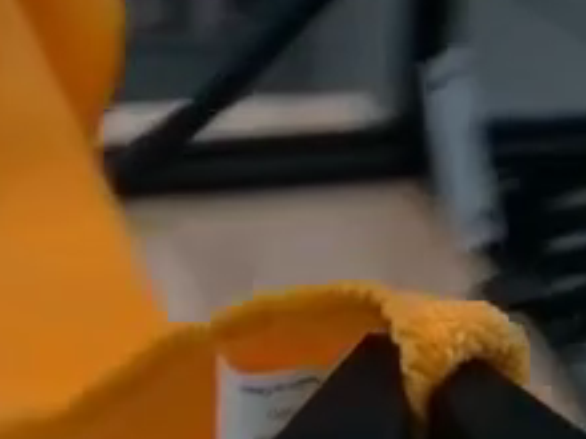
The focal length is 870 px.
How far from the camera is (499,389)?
85 mm

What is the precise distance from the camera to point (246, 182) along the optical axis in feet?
2.207

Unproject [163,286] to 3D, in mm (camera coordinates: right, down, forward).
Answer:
(-82, 43, 560)

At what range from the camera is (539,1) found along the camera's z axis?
3192 millimetres

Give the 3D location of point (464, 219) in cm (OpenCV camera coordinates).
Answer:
(12.4, 0.0, 61.6)

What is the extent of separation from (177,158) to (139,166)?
0.102 ft

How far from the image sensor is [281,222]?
24.74 inches

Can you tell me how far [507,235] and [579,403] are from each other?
0.251 meters

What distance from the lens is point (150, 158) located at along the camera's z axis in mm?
661

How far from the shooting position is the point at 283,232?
0.617 meters

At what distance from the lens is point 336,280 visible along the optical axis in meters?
0.568

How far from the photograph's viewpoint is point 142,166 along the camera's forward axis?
660mm

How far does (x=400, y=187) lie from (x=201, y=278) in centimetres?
19.4

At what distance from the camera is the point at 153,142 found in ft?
2.167

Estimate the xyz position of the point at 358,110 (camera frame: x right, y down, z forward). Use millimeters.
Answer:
(58, -96, 764)

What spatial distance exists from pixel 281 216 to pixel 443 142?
132 millimetres

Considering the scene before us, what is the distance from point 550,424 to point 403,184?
60.8cm
